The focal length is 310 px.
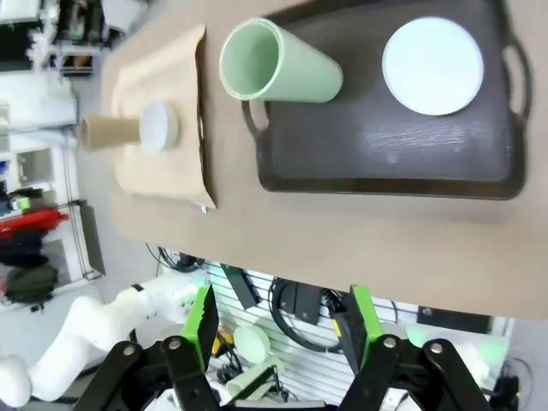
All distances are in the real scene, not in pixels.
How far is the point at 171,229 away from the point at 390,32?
2.086 ft

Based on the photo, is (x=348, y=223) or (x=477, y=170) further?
(x=348, y=223)

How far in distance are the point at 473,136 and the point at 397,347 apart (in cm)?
32.7

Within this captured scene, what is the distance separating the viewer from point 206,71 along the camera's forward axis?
567 millimetres

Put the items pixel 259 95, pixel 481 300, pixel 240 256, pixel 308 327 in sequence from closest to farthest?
pixel 259 95, pixel 481 300, pixel 240 256, pixel 308 327

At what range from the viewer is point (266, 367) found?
2.493 feet

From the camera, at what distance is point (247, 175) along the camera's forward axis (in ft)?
1.82

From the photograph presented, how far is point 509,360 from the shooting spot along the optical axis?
1033 mm

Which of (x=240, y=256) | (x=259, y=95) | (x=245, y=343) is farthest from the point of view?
(x=245, y=343)

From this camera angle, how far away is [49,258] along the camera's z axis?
328.4 cm

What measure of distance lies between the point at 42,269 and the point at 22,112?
196.9cm

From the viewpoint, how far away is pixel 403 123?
368 mm

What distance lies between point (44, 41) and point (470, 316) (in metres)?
3.28

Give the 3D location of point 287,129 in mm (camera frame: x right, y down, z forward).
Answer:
(20, -129, 480)

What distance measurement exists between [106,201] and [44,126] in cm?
145.3

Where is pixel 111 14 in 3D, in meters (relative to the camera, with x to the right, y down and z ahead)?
(-1.274, -1.541, 1.846)

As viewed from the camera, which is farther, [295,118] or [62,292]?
[62,292]

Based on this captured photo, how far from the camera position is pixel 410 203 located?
15.29 inches

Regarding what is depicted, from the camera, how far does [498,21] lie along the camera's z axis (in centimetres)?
25.4

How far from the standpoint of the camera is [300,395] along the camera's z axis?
791 millimetres

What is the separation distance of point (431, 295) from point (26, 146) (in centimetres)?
426.5

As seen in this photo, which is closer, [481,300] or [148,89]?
[481,300]

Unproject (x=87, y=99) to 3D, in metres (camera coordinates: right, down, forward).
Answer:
(-2.157, -1.286, 2.981)
